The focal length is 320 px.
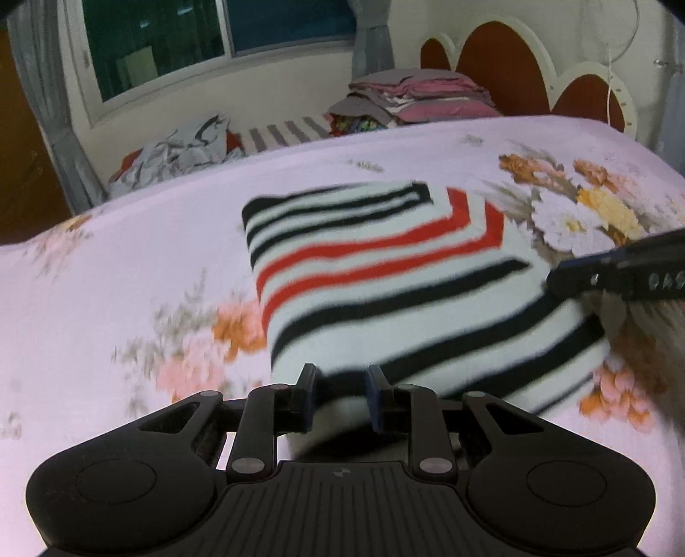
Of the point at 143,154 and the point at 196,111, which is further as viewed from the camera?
the point at 196,111

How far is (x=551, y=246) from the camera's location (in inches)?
11.80

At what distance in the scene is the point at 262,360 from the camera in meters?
0.237

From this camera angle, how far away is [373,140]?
512mm

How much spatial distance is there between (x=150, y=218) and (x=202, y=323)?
0.260 m

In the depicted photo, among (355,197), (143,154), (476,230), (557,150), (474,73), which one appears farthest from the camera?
(474,73)

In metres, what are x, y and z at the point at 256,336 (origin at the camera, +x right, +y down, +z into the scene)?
(-0.072, 0.033, 0.255)

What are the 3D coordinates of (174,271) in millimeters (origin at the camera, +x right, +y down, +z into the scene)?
(-186, -28, 317)

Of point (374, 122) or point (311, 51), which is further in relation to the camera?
point (311, 51)

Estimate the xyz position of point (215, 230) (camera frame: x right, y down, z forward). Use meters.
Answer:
(-0.157, -0.081, 0.364)

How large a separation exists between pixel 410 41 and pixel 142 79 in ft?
5.332

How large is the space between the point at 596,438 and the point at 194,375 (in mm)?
308

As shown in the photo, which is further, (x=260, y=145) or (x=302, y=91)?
(x=302, y=91)

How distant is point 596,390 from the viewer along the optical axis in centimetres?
18.3

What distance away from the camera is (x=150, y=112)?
134.4 cm

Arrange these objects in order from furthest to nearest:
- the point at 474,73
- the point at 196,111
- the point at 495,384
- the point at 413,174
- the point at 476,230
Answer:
the point at 196,111
the point at 474,73
the point at 413,174
the point at 476,230
the point at 495,384

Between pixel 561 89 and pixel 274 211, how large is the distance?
4.130 ft

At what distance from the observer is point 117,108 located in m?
1.243

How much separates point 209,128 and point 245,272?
4.248 feet

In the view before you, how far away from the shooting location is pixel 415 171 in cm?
42.6

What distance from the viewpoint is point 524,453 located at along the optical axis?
5.9 cm

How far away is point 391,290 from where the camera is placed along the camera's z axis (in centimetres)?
20.9

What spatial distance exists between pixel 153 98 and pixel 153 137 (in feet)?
0.776
